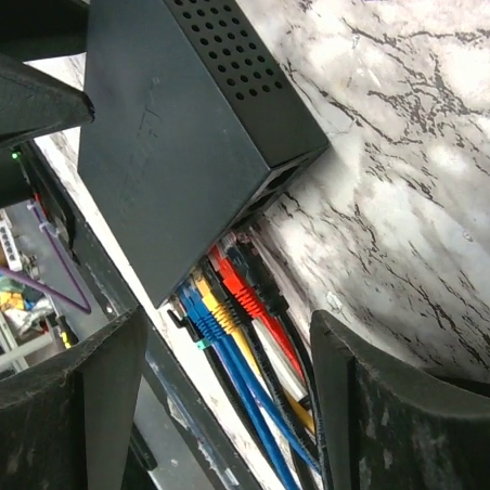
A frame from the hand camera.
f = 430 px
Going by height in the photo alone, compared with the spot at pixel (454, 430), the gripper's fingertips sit higher.
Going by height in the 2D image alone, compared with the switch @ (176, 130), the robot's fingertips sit lower.
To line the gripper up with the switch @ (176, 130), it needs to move 0.7 in to the left.
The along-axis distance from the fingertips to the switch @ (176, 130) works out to 1.9 in.
